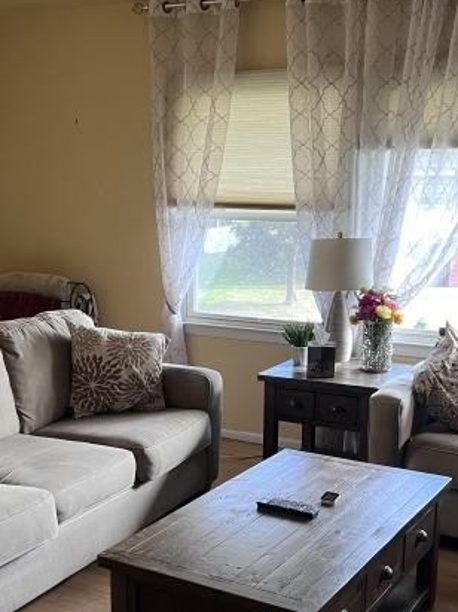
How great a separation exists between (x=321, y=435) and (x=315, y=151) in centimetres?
149

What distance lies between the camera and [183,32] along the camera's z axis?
501 centimetres

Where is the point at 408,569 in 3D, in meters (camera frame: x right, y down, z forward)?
(0.60, 0.88, 2.88)

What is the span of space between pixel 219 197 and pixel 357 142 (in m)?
0.92

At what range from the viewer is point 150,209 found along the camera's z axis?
5.34 metres

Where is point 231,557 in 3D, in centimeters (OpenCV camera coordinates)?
(1, 71, 243)

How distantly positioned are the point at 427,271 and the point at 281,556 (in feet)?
7.78

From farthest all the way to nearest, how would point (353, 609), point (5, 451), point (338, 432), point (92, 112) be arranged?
1. point (92, 112)
2. point (338, 432)
3. point (5, 451)
4. point (353, 609)

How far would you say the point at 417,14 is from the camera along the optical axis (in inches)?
171

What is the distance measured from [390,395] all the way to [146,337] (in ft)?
3.93

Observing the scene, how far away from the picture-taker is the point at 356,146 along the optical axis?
4.61m

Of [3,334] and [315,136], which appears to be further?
[315,136]

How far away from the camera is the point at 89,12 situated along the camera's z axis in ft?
17.7

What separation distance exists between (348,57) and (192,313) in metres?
1.73

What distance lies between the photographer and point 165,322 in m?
5.29

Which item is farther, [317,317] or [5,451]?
[317,317]

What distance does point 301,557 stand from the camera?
8.02 ft

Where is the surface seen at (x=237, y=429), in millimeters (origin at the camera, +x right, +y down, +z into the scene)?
(49, 740, 5204)

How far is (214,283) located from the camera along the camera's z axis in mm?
5320

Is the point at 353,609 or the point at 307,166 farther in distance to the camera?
the point at 307,166

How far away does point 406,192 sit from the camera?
4.46 metres

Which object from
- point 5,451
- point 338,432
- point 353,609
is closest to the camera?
point 353,609

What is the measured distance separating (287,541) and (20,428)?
5.36 feet
